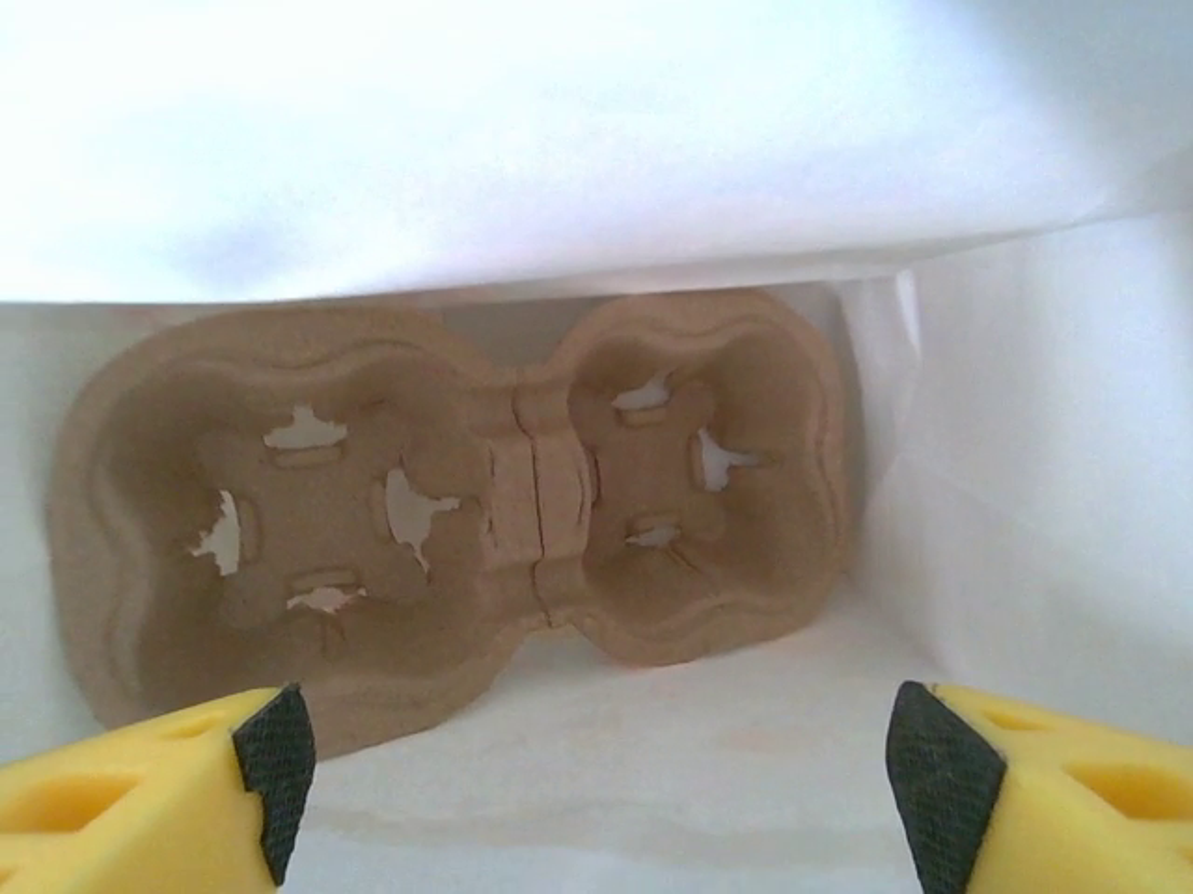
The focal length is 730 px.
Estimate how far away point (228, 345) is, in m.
0.17
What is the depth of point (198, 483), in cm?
19.1
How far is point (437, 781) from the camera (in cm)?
16.4
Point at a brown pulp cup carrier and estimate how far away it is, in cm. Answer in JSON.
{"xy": [664, 516], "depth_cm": 25.7}
